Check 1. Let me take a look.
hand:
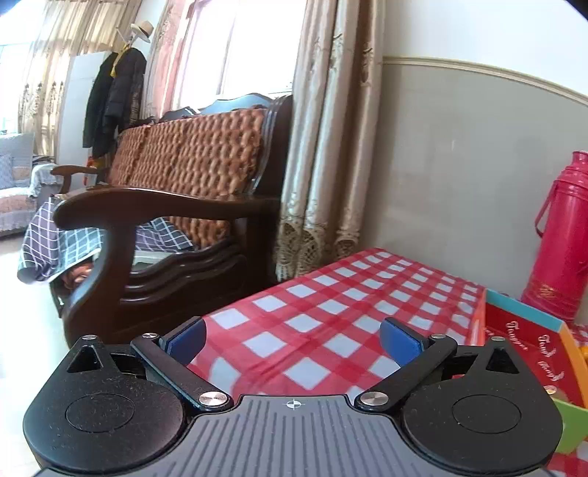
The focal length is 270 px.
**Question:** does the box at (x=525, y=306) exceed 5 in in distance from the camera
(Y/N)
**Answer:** Y

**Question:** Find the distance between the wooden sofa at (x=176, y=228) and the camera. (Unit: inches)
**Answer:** approximately 35.2 in

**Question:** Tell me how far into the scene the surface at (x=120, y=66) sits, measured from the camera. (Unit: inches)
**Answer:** approximately 54.4 in

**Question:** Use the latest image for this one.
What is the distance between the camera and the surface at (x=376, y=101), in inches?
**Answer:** approximately 23.3 in

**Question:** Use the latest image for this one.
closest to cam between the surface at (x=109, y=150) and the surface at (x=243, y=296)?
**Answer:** the surface at (x=243, y=296)

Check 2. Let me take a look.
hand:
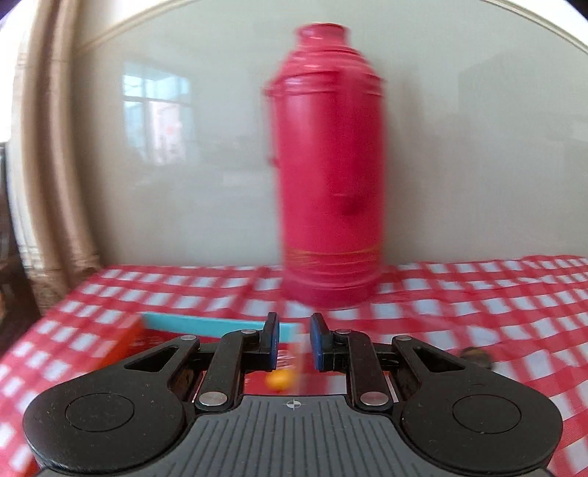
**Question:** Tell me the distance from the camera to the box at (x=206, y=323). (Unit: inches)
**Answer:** approximately 9.5 in

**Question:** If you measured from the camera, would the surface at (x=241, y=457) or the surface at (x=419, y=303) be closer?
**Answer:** the surface at (x=241, y=457)

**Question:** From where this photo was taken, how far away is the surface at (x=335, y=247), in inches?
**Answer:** approximately 12.3 in

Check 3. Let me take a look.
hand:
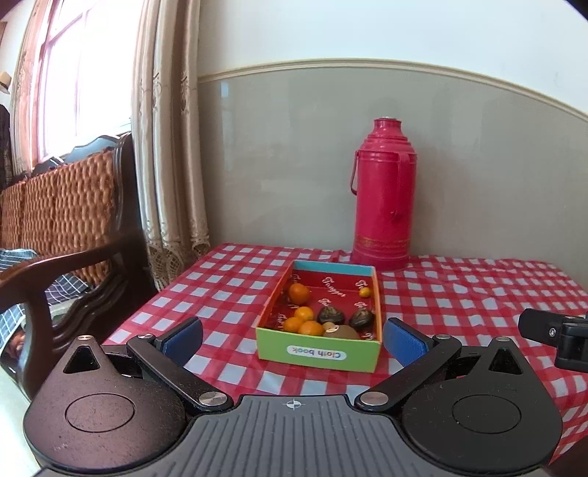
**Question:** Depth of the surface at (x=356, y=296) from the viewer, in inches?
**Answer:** approximately 20.8 in

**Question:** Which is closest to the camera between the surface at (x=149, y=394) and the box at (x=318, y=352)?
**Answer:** the surface at (x=149, y=394)

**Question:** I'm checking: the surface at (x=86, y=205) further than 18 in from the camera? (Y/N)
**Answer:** Y

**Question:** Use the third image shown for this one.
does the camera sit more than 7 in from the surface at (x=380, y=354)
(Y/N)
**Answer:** Y

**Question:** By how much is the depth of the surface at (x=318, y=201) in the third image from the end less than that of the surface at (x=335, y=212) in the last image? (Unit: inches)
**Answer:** 5.0 in

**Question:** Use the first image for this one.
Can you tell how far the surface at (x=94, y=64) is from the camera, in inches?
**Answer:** approximately 58.3 in

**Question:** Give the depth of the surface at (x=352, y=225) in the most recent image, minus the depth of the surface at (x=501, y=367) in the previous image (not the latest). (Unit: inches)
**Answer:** 22.2 in

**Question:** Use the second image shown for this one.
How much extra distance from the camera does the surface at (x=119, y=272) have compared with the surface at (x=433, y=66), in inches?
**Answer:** approximately 5.5 in

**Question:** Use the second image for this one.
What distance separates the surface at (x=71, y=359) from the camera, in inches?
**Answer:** approximately 9.4 in

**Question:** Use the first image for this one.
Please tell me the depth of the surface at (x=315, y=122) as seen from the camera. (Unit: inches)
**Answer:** approximately 24.0 in

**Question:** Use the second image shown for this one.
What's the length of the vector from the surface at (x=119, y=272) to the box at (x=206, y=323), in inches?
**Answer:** approximately 13.6 in

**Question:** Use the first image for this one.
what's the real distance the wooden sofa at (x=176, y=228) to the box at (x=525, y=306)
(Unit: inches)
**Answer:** approximately 38.6 in

